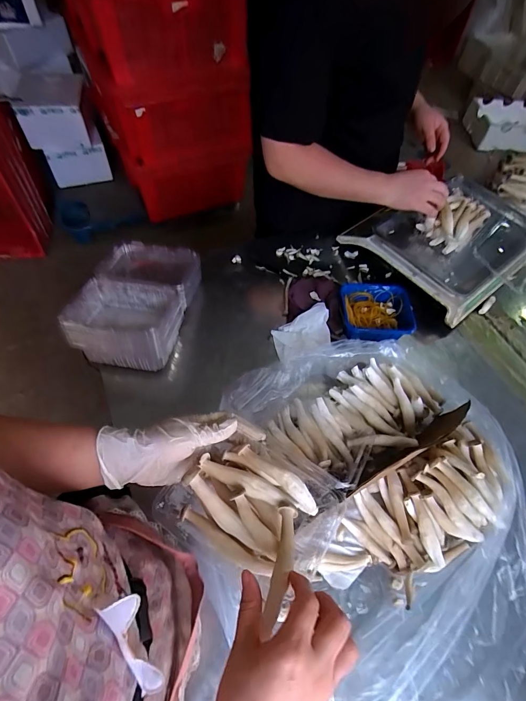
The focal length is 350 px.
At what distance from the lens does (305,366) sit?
599 millimetres

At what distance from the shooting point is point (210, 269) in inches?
30.31

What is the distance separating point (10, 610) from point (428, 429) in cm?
59.7

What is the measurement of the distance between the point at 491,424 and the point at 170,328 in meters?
0.544

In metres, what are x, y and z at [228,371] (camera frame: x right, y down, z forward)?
(-0.068, 0.042, 0.679)

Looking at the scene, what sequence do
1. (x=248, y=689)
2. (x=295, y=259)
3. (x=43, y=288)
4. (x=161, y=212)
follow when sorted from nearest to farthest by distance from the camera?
(x=248, y=689) < (x=295, y=259) < (x=43, y=288) < (x=161, y=212)

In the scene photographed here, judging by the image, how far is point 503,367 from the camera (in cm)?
68.4

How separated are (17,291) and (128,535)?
1.553m

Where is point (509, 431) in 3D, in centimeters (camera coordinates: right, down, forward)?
(45.5, 15.0, 63.4)

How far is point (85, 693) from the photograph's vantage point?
0.195 m

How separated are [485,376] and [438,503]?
324 millimetres

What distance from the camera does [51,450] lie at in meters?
0.335

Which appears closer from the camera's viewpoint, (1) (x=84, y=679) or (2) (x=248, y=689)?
(1) (x=84, y=679)

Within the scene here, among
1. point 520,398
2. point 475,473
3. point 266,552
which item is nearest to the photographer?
point 266,552

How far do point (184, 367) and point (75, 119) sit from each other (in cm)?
149.5

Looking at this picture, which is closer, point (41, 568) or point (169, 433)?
point (41, 568)

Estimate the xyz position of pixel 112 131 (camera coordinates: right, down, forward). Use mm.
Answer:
(-668, -969, 1559)

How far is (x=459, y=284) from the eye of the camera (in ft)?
2.207

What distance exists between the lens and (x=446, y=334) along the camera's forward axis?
72.9 centimetres

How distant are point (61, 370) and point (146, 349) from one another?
3.566ft

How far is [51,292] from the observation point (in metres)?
1.541

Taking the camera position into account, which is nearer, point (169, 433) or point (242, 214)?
point (169, 433)

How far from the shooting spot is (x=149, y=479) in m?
0.365
